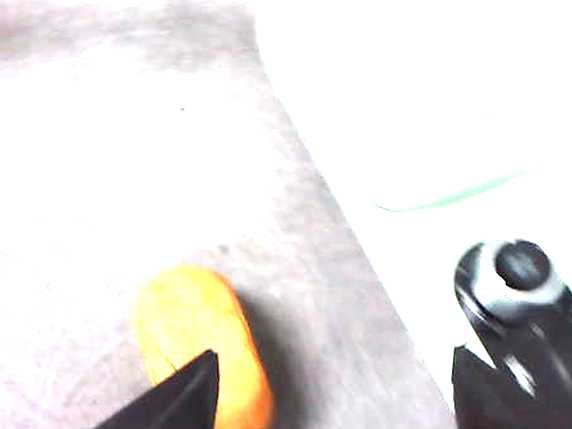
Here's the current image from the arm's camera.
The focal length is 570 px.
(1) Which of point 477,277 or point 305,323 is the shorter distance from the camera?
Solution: point 477,277
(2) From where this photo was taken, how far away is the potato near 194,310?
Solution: 258 mm
